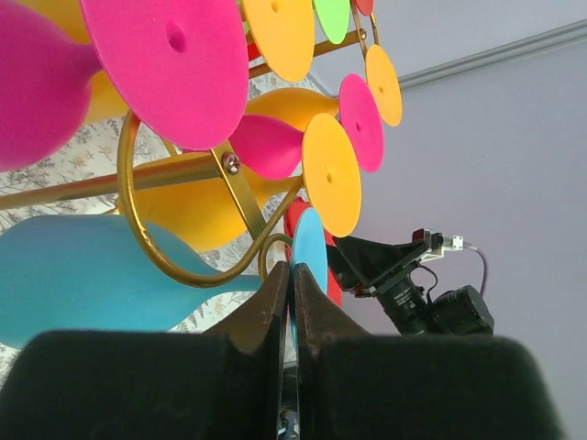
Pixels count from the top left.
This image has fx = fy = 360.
- Is the separation between the rack @ (x=184, y=170) and the camera under 0.34 metres? Return a boolean.
- True
- I need to know: is the blue bowl @ (x=83, y=274) nearer the camera than the surface at (x=126, y=24) is? Return a boolean.
- False
- closest to cam between the surface at (x=49, y=70) and the surface at (x=323, y=60)?
- The surface at (x=49, y=70).
- From where this photo was taken, how far away is the surface at (x=210, y=322)?
- 0.566 metres.
- I need to know which is nearer the camera, the surface at (x=49, y=254) or the surface at (x=213, y=49).
- The surface at (x=213, y=49).
- The surface at (x=104, y=125) — depth?
- 0.448 metres.
- What's the 3D distance the blue bowl @ (x=83, y=274) to the rack @ (x=184, y=170)?
- 0.075 metres.
